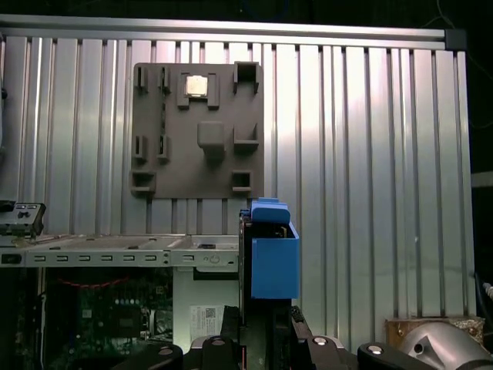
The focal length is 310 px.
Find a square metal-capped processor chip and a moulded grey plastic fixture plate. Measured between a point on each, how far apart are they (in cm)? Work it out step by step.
Square metal-capped processor chip: at (196, 88), depth ≈ 47.2 cm
Moulded grey plastic fixture plate: at (209, 167), depth ≈ 47.8 cm
Difference across the image ≈ 12.5 cm
Depth difference = 47.8 - 47.2 = 0.6 cm
Straight-line distance = √(difference across the image² + depth difference²) = √(12.5² + 0.6²) = 12.5 cm
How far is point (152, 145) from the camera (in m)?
0.473
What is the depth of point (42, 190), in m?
0.468
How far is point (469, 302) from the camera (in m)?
0.492
